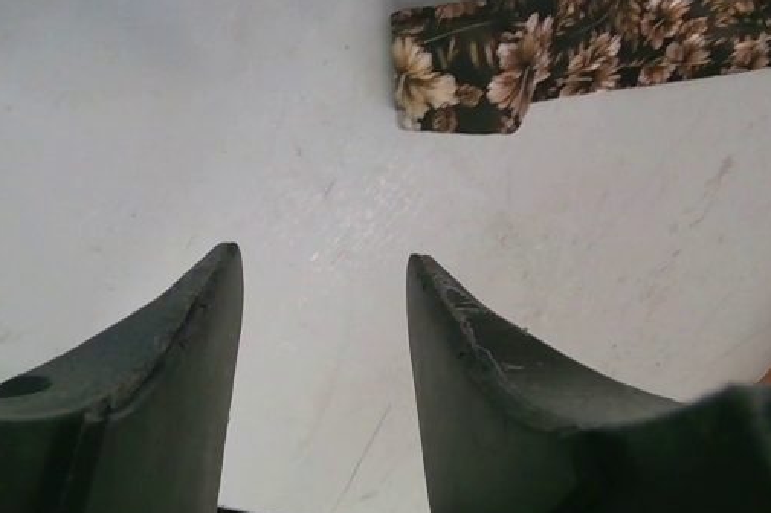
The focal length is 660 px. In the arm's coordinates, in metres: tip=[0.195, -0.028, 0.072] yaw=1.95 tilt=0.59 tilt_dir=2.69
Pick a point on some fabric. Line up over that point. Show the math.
Fabric: at (609, 31)
Spot straight below the gripper: (222, 153)
Error right in the picture ≈ 0.140 m
Error up in the picture ≈ 0.025 m
Picture right, in the arm's axes = (cos(yaw), sin(yaw)) = (cos(1.95), sin(1.95)) = (-0.370, 0.929)
Picture up, in the arm's axes = (-sin(yaw), cos(yaw)) = (-0.929, -0.370)
Move = error right * picture right + error up * picture up = 0.140 * (-0.370, 0.929) + 0.025 * (-0.929, -0.370) = (-0.075, 0.121) m
Goal = tip + move = (0.195, -0.028) + (-0.075, 0.121) = (0.120, 0.093) m
Length of the move = sqrt((-0.075)^2 + 0.121^2) = 0.142 m
Lined up to begin with (within 0.02 m)? 0.142 >= 0.02, so no
